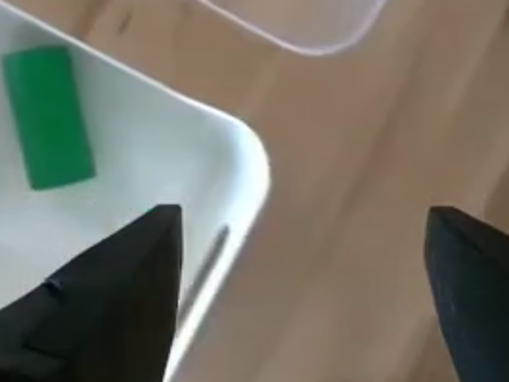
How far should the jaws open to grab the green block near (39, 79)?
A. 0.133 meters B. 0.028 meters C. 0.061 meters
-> B
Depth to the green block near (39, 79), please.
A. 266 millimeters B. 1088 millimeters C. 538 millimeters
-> A
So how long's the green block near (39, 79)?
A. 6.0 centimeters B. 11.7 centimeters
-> A
